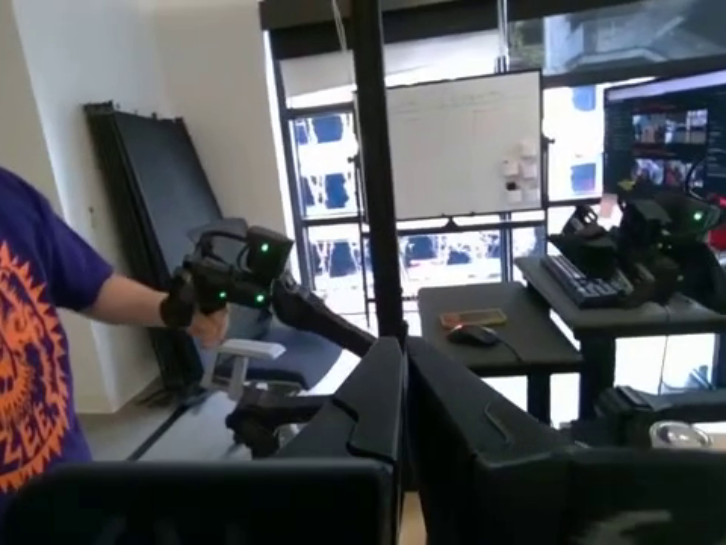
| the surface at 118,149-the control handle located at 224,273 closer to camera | control handle located at 224,273 |
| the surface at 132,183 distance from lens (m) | 2.84 |
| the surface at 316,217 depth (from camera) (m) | 3.80 |
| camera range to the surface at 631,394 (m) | 0.77 |
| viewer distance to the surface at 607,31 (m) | 3.16 |
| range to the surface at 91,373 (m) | 3.18 |
